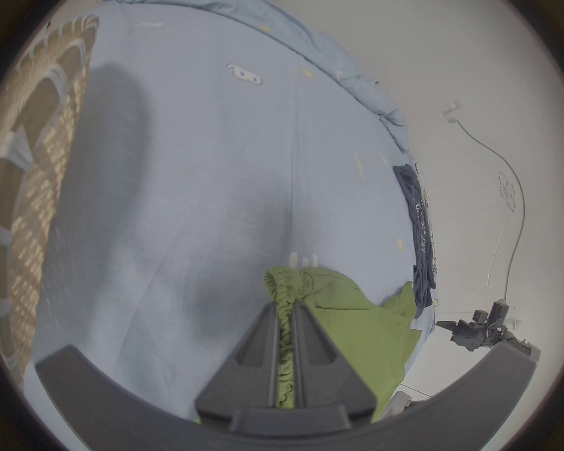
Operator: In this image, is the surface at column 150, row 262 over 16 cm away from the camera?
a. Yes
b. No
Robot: b
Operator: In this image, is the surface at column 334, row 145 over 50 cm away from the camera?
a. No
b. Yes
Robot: a
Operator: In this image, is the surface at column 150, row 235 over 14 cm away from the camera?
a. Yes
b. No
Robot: b
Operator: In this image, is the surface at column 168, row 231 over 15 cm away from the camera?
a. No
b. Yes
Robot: a
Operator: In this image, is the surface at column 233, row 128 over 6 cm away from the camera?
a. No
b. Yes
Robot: b
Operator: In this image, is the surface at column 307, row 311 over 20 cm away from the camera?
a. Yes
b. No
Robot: b
